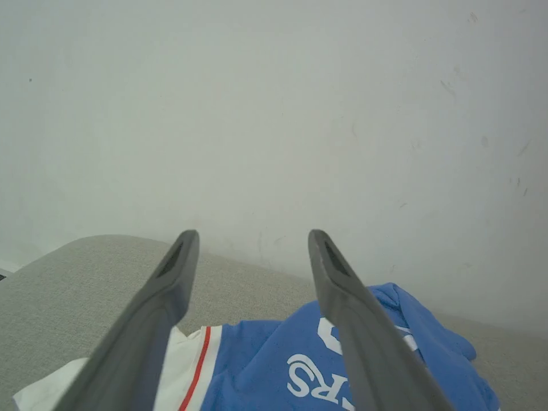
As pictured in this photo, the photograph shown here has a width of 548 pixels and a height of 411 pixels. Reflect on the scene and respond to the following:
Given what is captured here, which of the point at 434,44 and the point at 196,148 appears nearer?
the point at 434,44

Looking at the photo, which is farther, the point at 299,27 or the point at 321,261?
the point at 299,27

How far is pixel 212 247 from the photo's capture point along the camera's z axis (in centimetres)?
58.7

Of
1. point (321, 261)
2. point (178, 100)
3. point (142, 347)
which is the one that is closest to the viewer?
point (142, 347)

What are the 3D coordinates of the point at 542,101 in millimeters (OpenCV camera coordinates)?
(396, -153, 408)

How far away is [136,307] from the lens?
6.9 centimetres

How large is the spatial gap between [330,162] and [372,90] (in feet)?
0.425

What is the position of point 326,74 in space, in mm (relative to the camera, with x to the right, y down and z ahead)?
(81, -205, 437)

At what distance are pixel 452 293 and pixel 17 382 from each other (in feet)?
2.092

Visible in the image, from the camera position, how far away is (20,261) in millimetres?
697

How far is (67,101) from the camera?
1.686 feet

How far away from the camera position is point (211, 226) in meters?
0.571

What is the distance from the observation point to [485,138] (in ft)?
1.442

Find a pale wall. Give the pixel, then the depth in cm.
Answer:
(265, 85), 45.6 cm

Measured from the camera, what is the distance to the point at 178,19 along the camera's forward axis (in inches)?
17.10

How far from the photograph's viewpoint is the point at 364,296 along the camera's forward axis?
0.243ft

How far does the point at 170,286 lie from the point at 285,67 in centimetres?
44.1

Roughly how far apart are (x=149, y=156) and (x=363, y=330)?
0.550 metres
